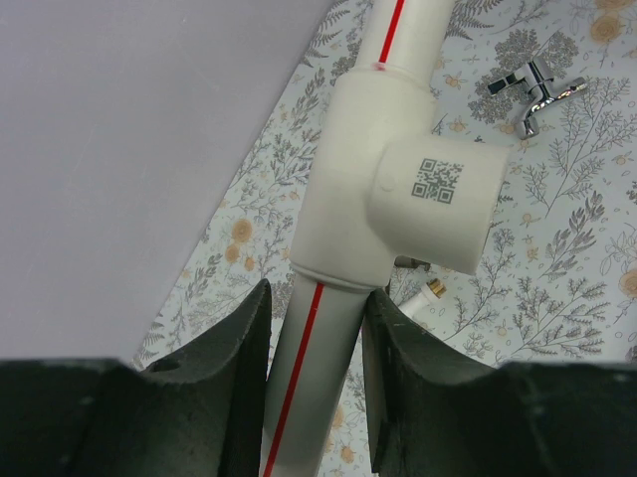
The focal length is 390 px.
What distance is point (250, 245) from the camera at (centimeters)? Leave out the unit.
61.6

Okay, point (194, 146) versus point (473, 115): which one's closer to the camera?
point (473, 115)

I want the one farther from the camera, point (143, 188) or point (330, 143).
point (143, 188)

